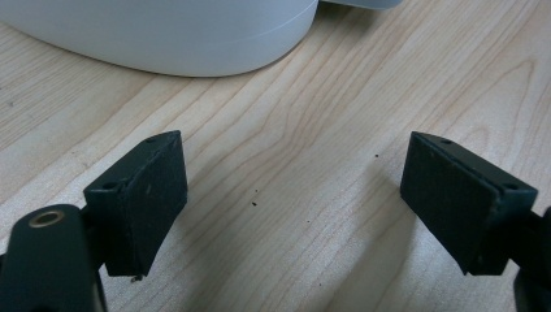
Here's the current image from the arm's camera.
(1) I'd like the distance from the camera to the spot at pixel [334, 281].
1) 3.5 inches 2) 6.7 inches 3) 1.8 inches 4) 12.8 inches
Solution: 1
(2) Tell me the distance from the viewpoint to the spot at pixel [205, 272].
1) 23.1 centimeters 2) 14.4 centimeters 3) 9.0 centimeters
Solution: 3
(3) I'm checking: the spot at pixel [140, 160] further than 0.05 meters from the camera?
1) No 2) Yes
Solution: 2
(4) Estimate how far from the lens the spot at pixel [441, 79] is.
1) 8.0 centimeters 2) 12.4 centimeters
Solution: 2
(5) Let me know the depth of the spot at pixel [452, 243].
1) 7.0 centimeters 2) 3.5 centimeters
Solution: 1
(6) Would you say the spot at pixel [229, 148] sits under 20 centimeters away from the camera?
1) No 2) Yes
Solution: 2
